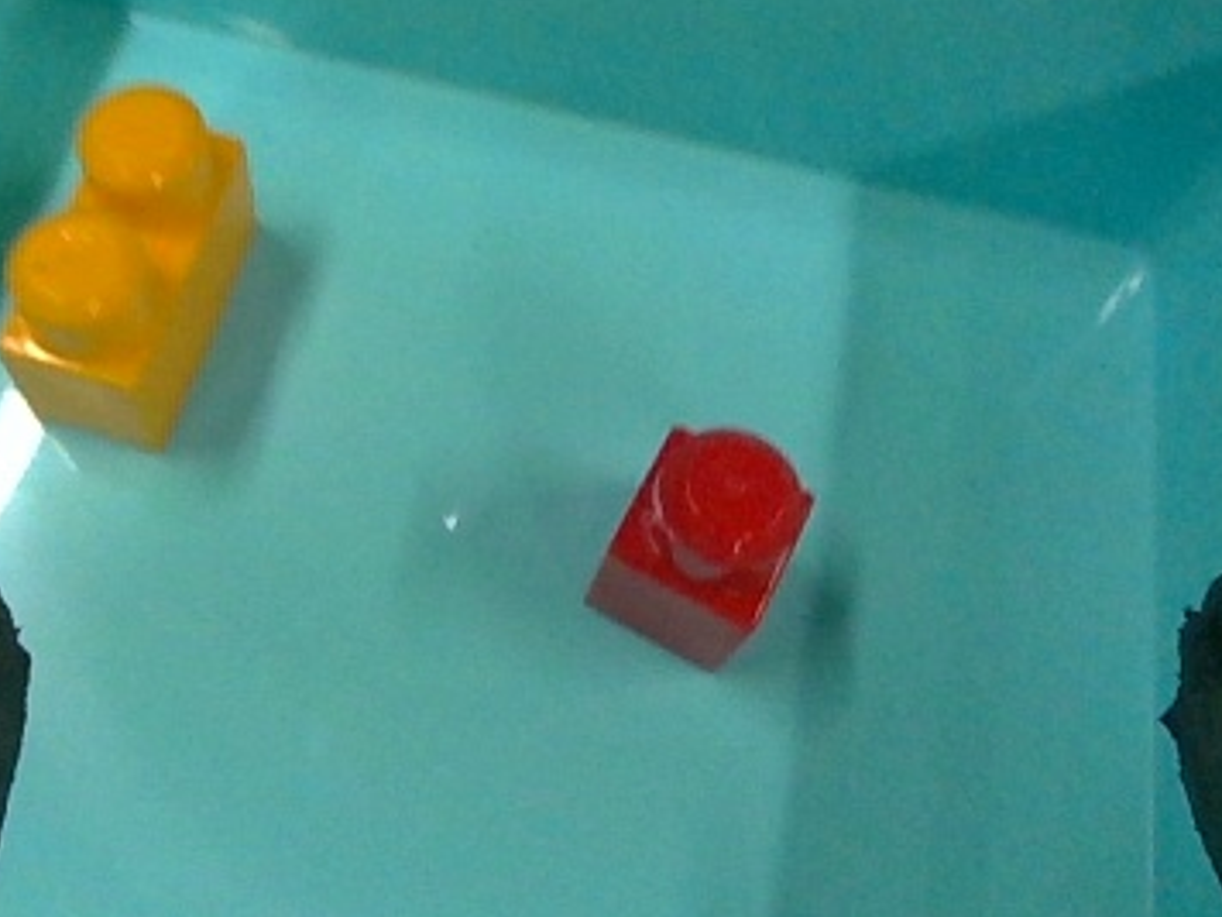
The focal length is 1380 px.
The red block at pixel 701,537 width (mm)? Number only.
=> 31
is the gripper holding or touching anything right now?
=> no, nothing
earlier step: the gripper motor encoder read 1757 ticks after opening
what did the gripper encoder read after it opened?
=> 1757 ticks
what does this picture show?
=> it's a close view from above of two toy building blocks on a glossy teal surface, with dark gripper tips at the sides.
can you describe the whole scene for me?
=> a red block with one stud and a yellow-orange block with two studs sit on a shiny teal surface that looks like the bottom of a bin. the yellow-orange one is over at the upper left, and the red one is nearer the middle. dark gripper tips show at the left and right edges.
